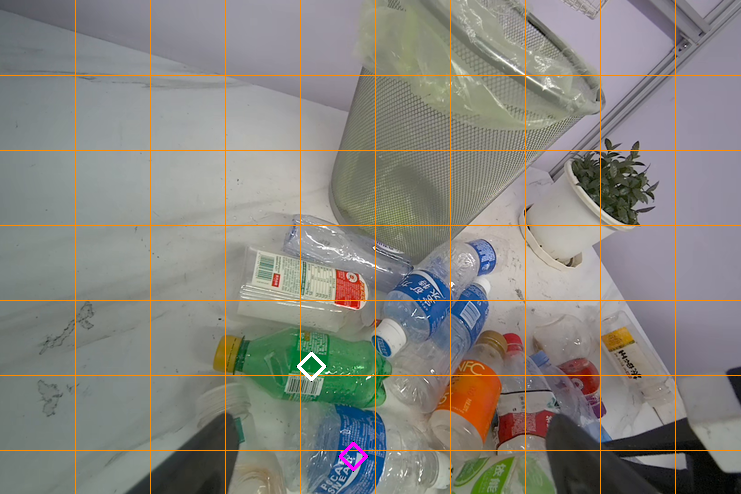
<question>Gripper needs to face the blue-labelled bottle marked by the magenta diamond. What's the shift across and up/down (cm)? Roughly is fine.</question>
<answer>I'd say 3cm left and 16cm down.</answer>
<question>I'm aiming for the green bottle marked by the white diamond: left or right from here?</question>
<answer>For the green bottle marked by the white diamond, it's left.</answer>
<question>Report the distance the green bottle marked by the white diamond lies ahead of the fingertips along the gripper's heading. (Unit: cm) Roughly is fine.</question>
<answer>Around 14cm to go.</answer>
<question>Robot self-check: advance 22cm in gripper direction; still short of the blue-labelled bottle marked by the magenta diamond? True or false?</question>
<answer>False</answer>
